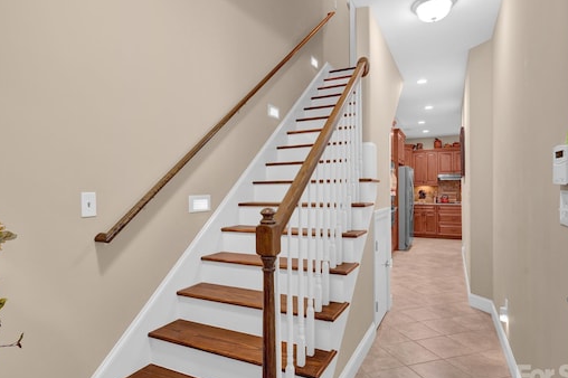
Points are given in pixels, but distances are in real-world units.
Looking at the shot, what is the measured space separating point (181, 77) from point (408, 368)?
265 centimetres

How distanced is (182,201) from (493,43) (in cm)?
380

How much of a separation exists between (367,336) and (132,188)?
2.15 meters

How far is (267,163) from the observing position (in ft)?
10.4

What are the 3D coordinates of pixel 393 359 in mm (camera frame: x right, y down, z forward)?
(860, 1351, 2750)

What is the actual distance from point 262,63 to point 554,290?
2.65m

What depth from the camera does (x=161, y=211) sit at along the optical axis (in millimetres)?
2073

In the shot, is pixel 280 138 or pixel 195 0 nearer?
pixel 195 0

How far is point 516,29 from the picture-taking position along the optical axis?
8.22 feet

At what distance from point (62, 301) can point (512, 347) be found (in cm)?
290

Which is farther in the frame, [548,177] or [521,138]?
[521,138]

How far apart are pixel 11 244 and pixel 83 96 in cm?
75

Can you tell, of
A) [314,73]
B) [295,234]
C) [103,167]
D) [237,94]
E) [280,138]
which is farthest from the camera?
[314,73]

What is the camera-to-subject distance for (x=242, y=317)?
194cm

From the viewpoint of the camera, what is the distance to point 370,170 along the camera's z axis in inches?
105

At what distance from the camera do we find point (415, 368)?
2615 millimetres

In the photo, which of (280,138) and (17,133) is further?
(280,138)

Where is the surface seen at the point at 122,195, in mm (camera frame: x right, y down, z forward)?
(-875, 34, 1842)

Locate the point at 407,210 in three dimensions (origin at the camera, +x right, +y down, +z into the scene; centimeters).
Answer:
(287, 51, 815)

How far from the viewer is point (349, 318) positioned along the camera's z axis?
2.23 meters

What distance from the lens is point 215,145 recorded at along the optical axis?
8.36 feet

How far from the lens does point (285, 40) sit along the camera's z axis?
3.60 metres

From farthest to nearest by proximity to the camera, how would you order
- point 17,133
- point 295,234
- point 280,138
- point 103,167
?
point 280,138 → point 295,234 → point 103,167 → point 17,133
